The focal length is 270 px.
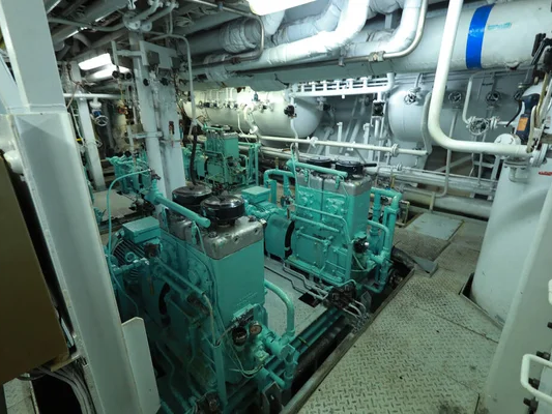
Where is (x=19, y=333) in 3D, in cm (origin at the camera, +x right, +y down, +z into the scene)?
(-70, 35, 73)

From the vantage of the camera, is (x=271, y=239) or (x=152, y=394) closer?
(x=152, y=394)

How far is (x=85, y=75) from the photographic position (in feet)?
24.2

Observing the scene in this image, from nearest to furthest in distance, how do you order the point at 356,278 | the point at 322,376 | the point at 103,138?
the point at 322,376, the point at 356,278, the point at 103,138

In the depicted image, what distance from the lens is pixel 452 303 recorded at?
10.4 feet

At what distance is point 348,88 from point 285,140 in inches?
85.3

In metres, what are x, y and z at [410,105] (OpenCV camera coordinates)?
(2.54, -1.93, 5.22)

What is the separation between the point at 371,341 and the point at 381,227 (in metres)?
1.52

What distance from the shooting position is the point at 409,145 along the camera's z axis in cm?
605

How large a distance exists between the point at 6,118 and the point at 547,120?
3.51 metres

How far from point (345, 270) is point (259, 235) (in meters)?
1.90

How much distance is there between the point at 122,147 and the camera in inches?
437

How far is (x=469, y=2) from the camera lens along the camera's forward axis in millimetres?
3811

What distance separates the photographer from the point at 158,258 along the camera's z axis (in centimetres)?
252

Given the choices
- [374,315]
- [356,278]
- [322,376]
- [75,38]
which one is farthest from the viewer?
[75,38]

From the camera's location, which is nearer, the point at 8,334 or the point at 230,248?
the point at 8,334

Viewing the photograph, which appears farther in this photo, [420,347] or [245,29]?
[245,29]

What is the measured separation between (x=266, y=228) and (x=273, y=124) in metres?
4.25

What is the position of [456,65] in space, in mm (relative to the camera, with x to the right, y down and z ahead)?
(1764, -1386, 2718)

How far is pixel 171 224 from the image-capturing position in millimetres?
2307

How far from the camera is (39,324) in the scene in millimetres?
757

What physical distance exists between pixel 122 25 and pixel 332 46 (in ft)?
8.18

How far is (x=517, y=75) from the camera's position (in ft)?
14.6
